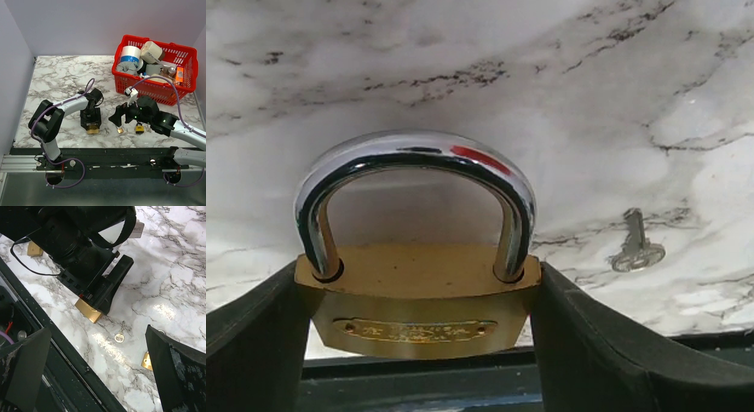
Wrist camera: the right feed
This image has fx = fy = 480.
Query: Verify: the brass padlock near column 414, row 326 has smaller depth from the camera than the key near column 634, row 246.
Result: Yep
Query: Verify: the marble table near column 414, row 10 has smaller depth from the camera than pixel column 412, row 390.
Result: Yep
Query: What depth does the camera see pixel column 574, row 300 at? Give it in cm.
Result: 10.6
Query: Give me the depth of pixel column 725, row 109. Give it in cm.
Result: 12.7
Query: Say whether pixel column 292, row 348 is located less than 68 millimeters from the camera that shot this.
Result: Nope
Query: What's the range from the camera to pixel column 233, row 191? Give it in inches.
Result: 4.8
